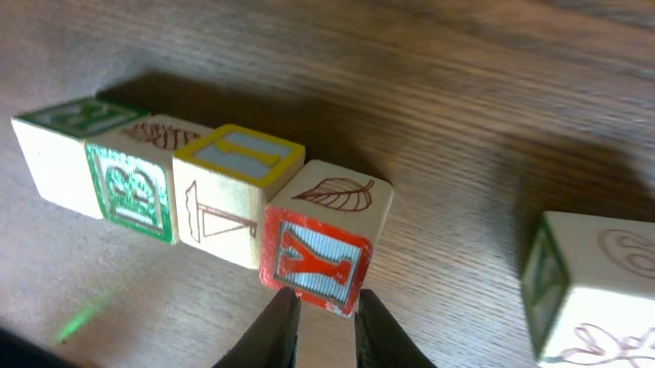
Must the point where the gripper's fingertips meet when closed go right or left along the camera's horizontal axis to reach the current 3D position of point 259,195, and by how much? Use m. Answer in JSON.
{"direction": "left", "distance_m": 0.017}

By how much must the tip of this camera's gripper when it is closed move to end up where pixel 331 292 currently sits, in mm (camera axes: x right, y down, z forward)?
(2, -5, -5)

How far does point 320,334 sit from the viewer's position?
153 millimetres

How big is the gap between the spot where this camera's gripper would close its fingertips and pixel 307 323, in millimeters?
65

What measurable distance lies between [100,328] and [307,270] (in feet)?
0.728

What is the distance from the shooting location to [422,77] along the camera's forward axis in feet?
0.292

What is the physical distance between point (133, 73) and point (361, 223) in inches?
3.94

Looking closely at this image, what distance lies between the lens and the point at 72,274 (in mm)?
207

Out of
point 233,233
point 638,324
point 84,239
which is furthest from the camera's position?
point 84,239

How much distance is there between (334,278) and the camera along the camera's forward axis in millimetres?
88

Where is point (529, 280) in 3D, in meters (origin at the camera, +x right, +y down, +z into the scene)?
(0.060, 0.028, 0.096)

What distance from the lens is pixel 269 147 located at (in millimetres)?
103

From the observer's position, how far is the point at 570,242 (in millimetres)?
80

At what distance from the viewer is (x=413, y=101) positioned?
0.304ft

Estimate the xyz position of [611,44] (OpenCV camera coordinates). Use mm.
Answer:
(64, -31, 73)

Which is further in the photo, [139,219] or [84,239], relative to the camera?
[84,239]

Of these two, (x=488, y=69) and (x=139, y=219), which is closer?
(x=488, y=69)

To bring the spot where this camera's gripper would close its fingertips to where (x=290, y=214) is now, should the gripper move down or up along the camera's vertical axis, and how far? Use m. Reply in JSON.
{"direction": "up", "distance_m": 0.027}

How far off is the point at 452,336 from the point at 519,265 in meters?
0.042

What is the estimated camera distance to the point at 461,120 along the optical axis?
91mm

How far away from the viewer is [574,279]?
0.231 ft

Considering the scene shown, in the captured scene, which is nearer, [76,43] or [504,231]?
[504,231]

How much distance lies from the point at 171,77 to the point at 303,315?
11.2cm

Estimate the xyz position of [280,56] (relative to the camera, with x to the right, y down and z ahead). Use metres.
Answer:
(-0.013, -0.038, 0.099)

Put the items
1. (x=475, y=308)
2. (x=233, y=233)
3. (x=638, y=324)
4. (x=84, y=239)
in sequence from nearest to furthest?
(x=638, y=324) → (x=233, y=233) → (x=475, y=308) → (x=84, y=239)

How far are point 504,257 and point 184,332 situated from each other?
0.582 feet
